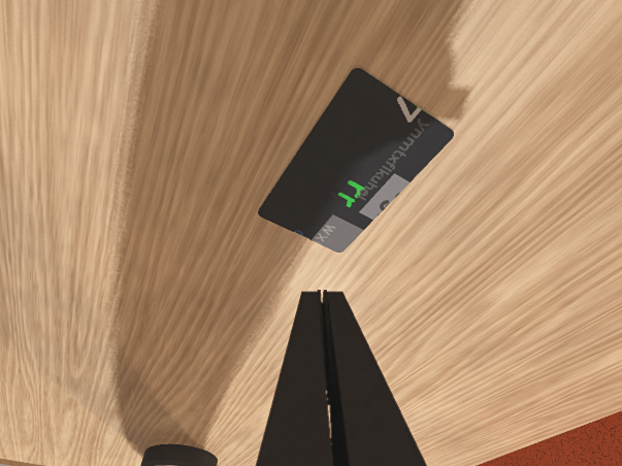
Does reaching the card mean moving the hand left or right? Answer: Right.
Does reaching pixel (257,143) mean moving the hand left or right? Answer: Left.
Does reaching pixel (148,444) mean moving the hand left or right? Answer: Left.
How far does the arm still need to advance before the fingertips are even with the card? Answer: Roughly 74 millimetres.
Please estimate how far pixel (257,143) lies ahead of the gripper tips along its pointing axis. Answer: Roughly 76 millimetres.
